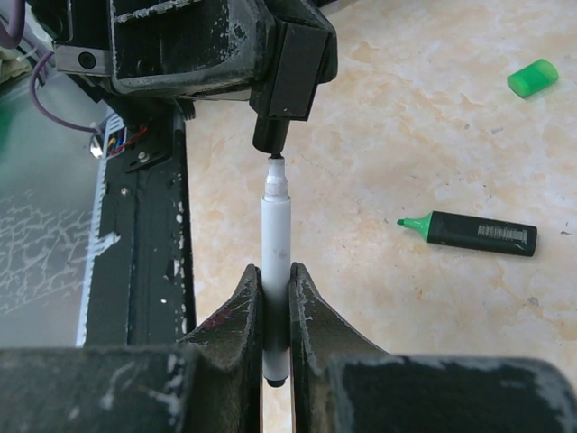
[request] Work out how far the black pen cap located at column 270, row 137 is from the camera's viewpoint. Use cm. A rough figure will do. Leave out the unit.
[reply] 10
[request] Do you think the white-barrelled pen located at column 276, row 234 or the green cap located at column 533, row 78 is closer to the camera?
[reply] white-barrelled pen
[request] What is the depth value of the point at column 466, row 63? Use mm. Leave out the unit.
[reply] 390
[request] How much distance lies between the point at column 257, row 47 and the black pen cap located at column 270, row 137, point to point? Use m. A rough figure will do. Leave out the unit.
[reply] 0.02
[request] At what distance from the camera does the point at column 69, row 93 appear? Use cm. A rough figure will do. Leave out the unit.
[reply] 68
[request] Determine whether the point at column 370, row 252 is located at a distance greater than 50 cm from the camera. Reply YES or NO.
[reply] NO
